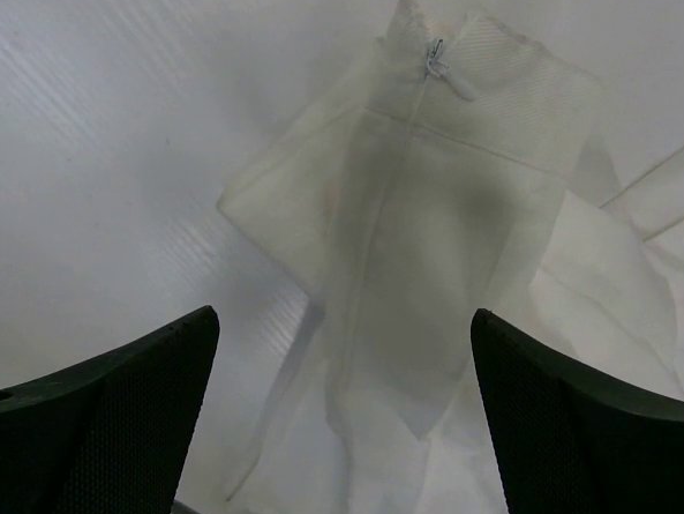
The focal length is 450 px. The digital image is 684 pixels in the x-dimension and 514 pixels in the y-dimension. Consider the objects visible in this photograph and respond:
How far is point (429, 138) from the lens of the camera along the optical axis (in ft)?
0.684

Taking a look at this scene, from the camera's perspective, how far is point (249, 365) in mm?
272

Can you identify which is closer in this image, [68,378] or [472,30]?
[68,378]

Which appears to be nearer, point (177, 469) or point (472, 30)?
point (177, 469)

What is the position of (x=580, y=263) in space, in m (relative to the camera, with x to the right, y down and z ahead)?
(0.120, 0.003, 0.222)

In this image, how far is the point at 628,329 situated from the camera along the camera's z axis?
9.84 inches

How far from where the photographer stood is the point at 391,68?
0.658 ft

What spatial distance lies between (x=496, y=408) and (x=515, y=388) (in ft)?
0.054

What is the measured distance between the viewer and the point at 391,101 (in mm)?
205

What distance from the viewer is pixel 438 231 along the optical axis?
22.1 cm

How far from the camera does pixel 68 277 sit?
23.0 centimetres

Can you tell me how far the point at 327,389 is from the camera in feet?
0.868

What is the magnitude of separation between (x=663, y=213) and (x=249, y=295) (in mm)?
246

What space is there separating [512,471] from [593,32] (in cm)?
20.1

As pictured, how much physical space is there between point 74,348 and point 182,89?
0.505 feet

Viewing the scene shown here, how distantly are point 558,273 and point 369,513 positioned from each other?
0.229m

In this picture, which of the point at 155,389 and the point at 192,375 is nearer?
the point at 155,389

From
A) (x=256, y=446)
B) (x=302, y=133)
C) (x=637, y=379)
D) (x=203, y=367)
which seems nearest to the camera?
(x=203, y=367)

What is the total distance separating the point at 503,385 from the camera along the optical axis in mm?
112

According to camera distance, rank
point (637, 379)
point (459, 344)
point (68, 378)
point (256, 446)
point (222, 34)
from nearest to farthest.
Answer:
point (68, 378), point (222, 34), point (459, 344), point (637, 379), point (256, 446)

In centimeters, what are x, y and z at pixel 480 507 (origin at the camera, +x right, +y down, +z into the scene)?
(11.0, 19.8, 35.0)

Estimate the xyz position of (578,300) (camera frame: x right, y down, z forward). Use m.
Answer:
(0.124, 0.023, 0.230)
